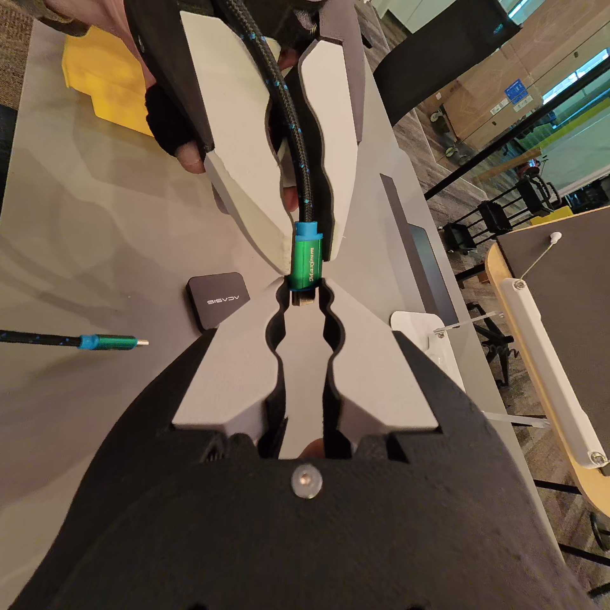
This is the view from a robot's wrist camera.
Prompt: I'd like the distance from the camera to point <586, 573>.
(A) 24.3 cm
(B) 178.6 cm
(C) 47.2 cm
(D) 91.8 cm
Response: B

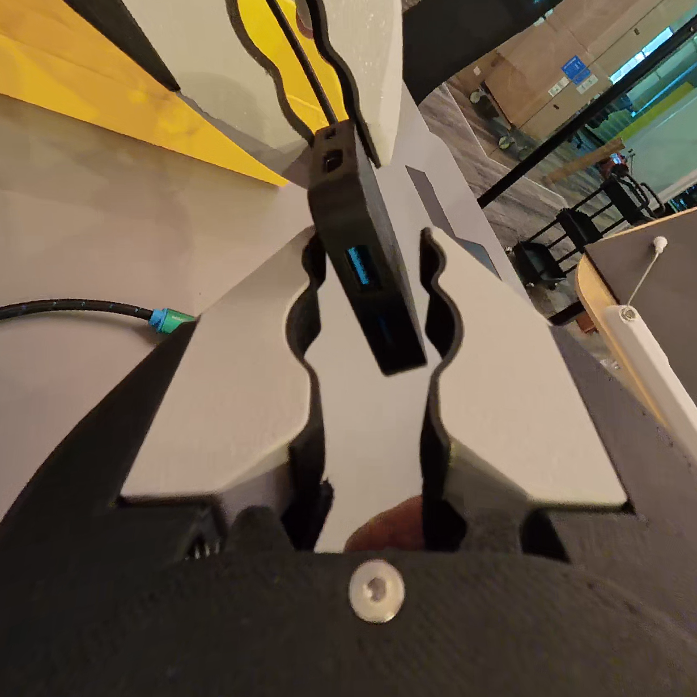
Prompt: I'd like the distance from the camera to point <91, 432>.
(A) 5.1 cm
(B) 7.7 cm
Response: B

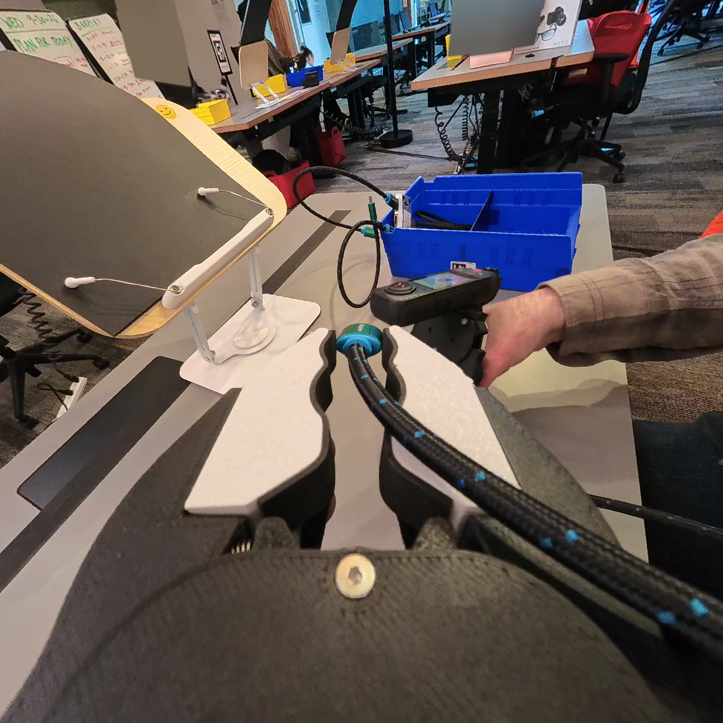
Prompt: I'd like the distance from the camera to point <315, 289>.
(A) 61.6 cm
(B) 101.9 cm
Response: A

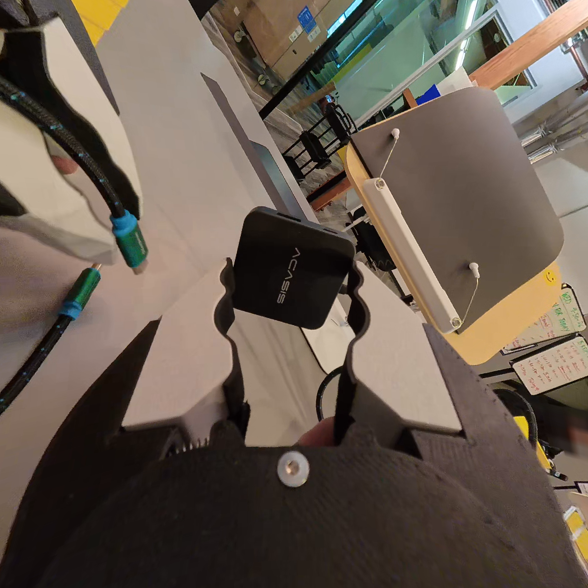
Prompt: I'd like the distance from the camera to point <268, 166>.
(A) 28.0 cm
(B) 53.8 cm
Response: B

